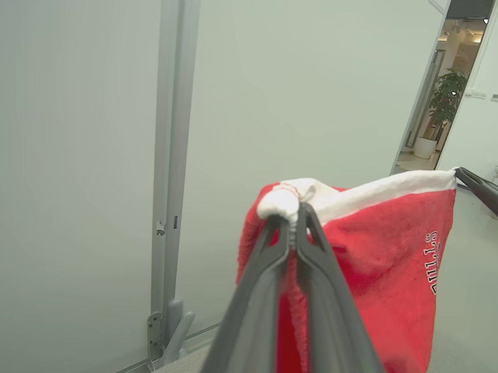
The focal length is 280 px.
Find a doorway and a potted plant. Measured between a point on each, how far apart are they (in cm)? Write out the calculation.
Doorway: pixel (461, 51), depth ≈ 376.4 cm
Potted plant: pixel (442, 106), depth ≈ 402.0 cm
Gap in the image plane ≈ 70.2 cm
Depth gap = 402.0 - 376.4 = 25.6 cm
Straight-line distance = sqrt(gap in the image plane^2 + depth gap^2) = sqrt(70.2^2 + 25.6^2) = 74.7 cm
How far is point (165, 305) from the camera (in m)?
0.74
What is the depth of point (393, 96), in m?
1.07
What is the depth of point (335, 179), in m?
1.02
